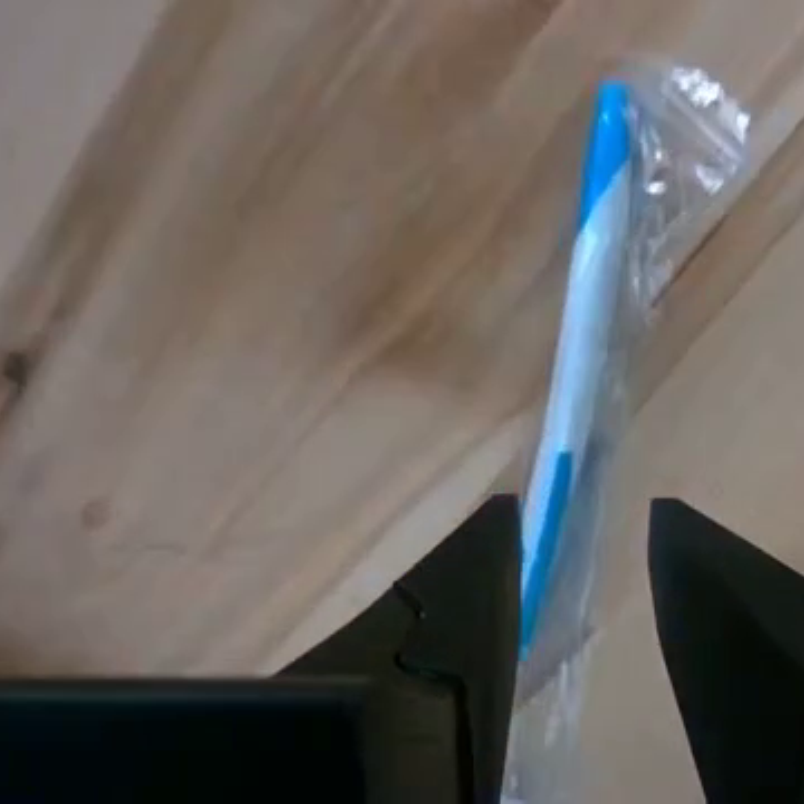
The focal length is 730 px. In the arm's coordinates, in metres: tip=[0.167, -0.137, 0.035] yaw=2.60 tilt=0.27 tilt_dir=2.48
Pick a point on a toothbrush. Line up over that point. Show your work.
Toothbrush: pixel (570, 425)
Going straight down, the gripper lands at: (512, 431)
Error right in the image ≈ 0.009 m
Error up in the image ≈ 0.005 m
Image right, in the arm's axes = (cos(yaw), sin(yaw)) = (cos(2.60), sin(2.60)) = (-0.857, 0.516)
Image up, in the arm's axes = (-sin(yaw), cos(yaw)) = (-0.516, -0.857)
Move = error right × image right + error up × image up = 0.009 × (-0.857, 0.516) + 0.005 × (-0.516, -0.857) = (-0.010, 0.000) m
Target = tip + move = (0.167, -0.137) + (-0.010, 0.000) = (0.157, -0.137) m
Length of the move = √((-0.010)² + 0.000²) = 0.010 m
Lined up before moving (within 0.02 m)? 0.010 < 0.02, so yes
